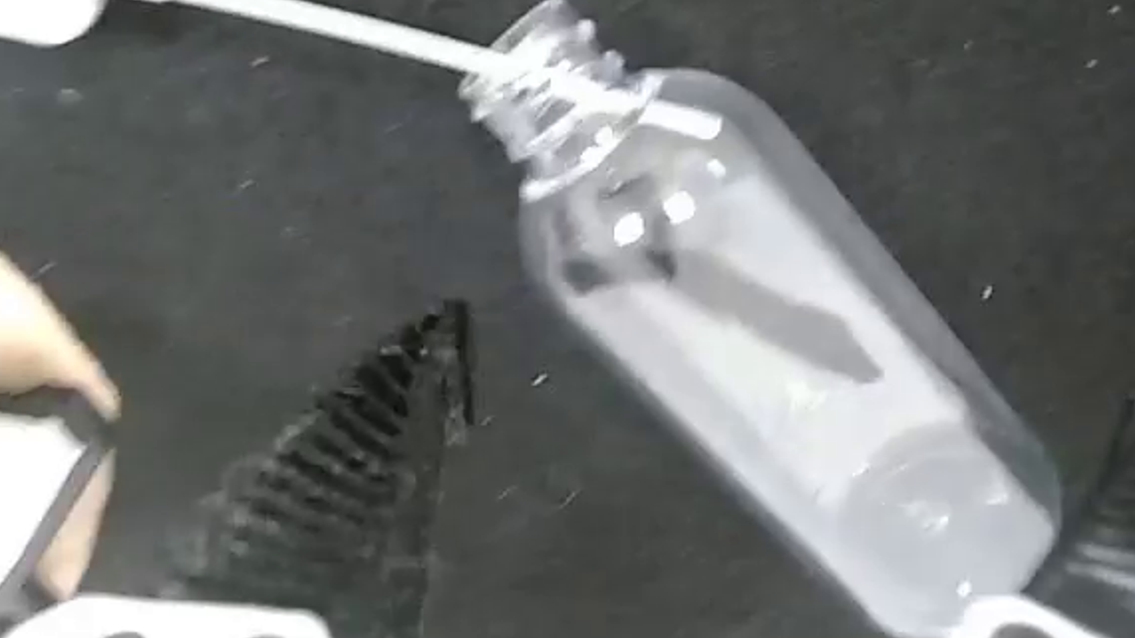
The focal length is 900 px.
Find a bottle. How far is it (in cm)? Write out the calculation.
Location: (949, 472)
Opposite edges: (658, 407), (859, 220)
Span in the image = √((859 - 658)² + (407 - 220)²) = 275 px
Real span ≈ 5.2 cm
Depth = focal length × real span / span in the image = 900 × 5.2 / 275 = 17.0 cm
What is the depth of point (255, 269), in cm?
16.4
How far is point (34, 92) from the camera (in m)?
0.15
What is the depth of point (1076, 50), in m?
0.14
